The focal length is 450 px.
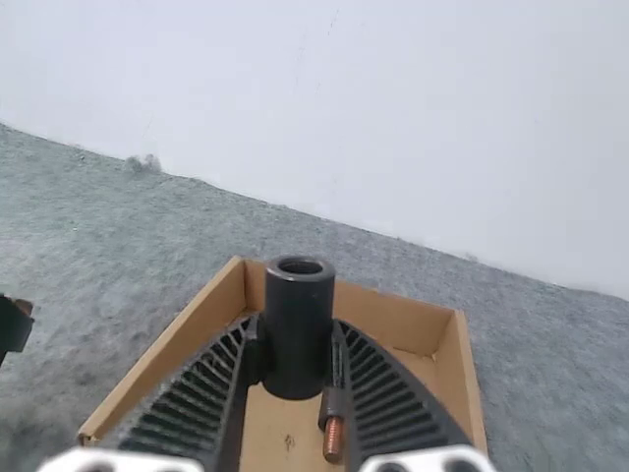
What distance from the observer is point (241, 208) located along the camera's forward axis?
42.7cm

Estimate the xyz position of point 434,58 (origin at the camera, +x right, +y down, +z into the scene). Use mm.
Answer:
(94, -132, 336)

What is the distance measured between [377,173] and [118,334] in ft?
0.801

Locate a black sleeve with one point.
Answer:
(298, 321)

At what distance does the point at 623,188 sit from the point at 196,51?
1.202 feet

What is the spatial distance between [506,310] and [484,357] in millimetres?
62

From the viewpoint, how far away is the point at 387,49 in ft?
1.130

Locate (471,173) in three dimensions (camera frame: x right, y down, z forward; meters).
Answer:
(0.132, -0.049, 0.366)

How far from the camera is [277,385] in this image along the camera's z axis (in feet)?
0.388

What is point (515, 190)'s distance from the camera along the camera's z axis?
360 mm

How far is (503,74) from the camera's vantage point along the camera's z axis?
325mm

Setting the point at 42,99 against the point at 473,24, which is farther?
the point at 42,99

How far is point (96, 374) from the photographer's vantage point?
0.818ft

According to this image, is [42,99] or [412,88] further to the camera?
[42,99]

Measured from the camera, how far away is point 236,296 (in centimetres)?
29.4

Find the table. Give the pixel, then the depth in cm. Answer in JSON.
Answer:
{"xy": [393, 261], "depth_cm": 38.0}

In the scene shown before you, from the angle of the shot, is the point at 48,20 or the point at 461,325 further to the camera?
the point at 48,20

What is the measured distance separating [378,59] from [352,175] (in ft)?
0.333

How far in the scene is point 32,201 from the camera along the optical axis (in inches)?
15.90
